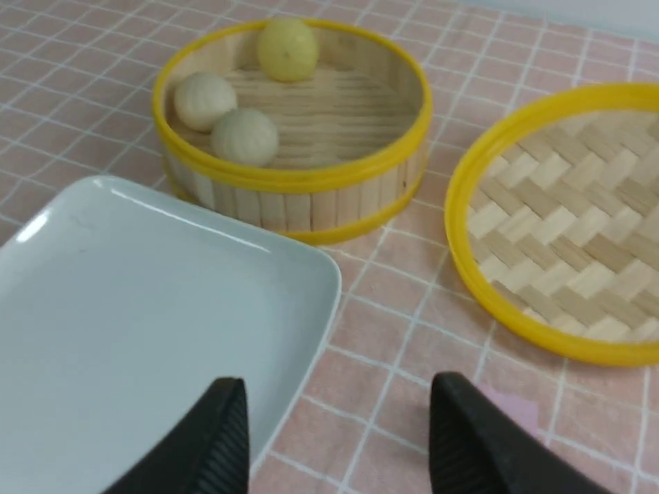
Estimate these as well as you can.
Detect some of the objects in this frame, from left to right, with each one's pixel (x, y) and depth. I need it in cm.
1. round bun: [201, 99], 50.4 cm
2. round bun: [242, 136], 46.6 cm
3. round bun: [288, 50], 55.2 cm
4. yellow rimmed bamboo basket: [352, 154], 50.6 cm

